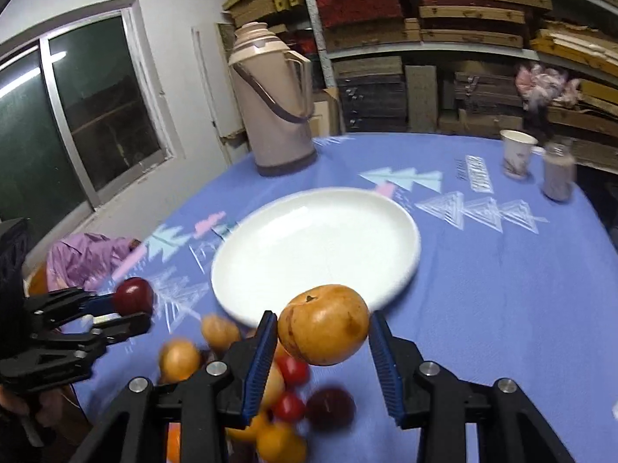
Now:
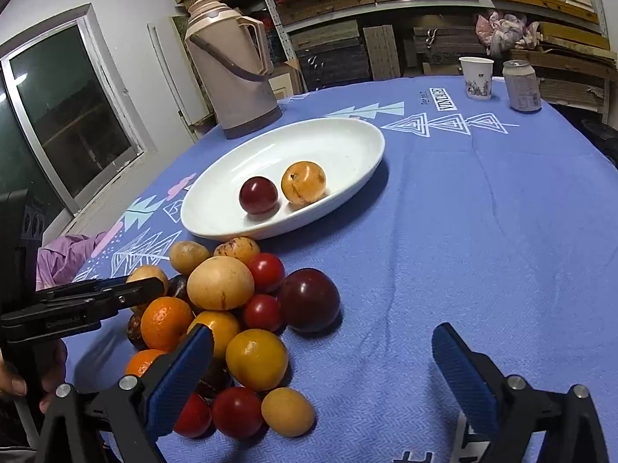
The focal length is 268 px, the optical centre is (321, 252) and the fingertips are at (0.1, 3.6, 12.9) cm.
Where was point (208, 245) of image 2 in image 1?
[238, 325]
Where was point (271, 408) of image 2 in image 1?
out of view
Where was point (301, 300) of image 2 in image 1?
[325, 413]
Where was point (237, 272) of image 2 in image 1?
[269, 378]
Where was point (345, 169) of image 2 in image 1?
[375, 261]
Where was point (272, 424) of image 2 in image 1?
out of view
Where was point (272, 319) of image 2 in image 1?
[297, 416]
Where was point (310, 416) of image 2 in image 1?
out of view
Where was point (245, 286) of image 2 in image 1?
[276, 389]
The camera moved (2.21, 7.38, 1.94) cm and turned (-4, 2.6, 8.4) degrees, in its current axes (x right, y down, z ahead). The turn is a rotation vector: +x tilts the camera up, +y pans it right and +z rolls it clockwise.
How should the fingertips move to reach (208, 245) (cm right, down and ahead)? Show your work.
In image 1: (238, 325)
Lens distortion: too large to triangulate
Depth by eye ≈ 28.3 cm
Right of the camera ≈ -12.7 cm
Down from the camera ≈ -0.8 cm
From the fingertips = (right, down, depth) - fingertips = (-12.7, -0.8, 28.3) - (0.1, 3.6, 12.9) = (-12.8, -4.4, 15.4) cm
Between the fingers? no
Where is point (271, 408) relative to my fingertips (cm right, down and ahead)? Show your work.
In image 1: out of view, so can't triangulate
Depth by eye ≈ 11.9 cm
Right of the camera ≈ -2.6 cm
Down from the camera ≈ 8.0 cm
From the fingertips = (right, down, depth) - fingertips = (-2.6, 8.0, 11.9) - (0.1, 3.6, 12.9) = (-2.7, 4.4, -1.0) cm
Between the fingers? no
